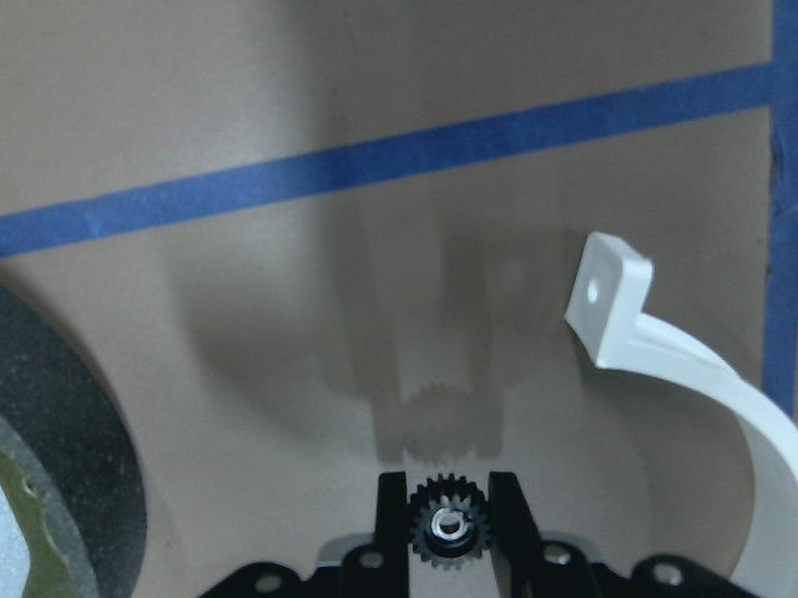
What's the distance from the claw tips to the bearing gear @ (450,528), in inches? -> 0.5
